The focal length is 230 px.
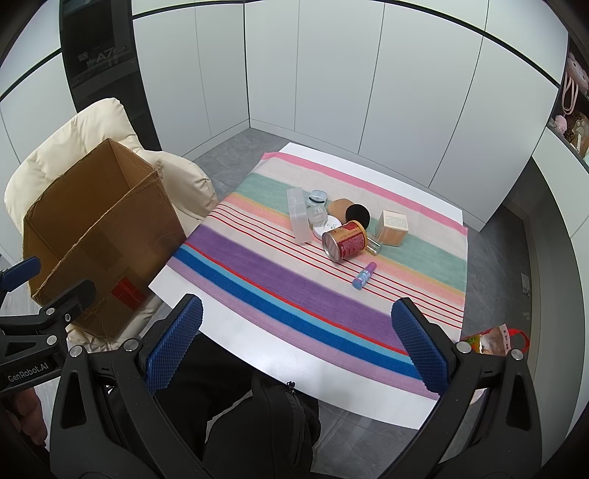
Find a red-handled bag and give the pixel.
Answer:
[493,341]

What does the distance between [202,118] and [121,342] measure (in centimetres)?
135.0

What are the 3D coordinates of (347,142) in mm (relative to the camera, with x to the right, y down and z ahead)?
(318, -544, 1277)

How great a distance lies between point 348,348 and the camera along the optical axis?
0.30 meters

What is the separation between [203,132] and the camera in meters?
1.31

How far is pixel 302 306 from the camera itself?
0.35 m

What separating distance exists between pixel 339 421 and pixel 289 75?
67.94 inches

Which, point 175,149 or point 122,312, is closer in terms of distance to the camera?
point 122,312

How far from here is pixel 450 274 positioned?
383 millimetres

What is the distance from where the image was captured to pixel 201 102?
1159mm

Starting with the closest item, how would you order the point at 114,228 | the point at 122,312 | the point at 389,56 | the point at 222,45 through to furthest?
1. the point at 114,228
2. the point at 122,312
3. the point at 389,56
4. the point at 222,45

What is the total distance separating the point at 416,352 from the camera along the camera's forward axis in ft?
0.25

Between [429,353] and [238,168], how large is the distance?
1.38 m

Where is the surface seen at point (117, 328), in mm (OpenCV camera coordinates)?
(-358, 193, 319)

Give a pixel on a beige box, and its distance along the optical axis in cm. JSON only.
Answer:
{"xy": [393, 227], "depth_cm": 39.0}

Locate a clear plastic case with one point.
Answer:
(298,216)

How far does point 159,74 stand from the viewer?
0.81 m

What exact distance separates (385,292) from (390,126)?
3.332 ft

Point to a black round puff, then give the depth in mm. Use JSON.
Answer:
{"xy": [357, 214], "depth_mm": 442}

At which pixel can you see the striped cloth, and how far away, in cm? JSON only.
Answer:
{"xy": [295, 287], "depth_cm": 36.8}

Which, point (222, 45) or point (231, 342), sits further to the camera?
point (222, 45)

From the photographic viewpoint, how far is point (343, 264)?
1.305 feet

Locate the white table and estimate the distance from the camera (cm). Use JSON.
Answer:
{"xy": [258, 354], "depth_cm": 29.8}
